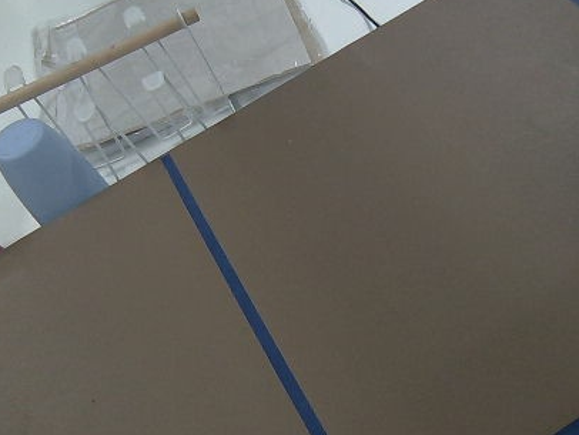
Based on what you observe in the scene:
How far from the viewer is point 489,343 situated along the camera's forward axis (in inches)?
18.15

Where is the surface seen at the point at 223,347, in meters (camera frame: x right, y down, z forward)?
(-0.051, 0.101, 0.516)

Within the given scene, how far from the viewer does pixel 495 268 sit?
1.604 ft

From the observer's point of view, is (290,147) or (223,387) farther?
(290,147)

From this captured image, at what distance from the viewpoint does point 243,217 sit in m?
0.576

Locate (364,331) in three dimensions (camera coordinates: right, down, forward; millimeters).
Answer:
(56, 85, 491)

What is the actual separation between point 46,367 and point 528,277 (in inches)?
15.29

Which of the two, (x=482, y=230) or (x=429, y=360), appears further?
(x=482, y=230)

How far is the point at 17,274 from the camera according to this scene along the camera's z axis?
0.608 metres

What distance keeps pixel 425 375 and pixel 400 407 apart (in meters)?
0.029

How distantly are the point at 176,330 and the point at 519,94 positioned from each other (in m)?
0.351

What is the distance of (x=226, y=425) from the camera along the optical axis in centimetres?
48.3

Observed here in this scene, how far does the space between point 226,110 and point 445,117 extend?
0.299 metres

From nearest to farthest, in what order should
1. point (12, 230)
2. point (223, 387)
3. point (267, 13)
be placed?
point (223, 387), point (12, 230), point (267, 13)

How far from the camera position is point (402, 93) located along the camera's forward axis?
0.601 m

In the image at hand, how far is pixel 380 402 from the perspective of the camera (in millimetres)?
461

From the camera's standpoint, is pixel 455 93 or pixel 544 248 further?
pixel 455 93

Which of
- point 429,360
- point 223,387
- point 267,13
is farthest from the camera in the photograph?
point 267,13

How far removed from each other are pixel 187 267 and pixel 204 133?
0.468ft

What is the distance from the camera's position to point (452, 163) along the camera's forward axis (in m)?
0.548

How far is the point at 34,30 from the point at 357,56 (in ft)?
1.794

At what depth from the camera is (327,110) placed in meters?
0.615

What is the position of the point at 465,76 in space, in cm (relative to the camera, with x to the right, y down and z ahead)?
(15.8, -12.7, 59.2)
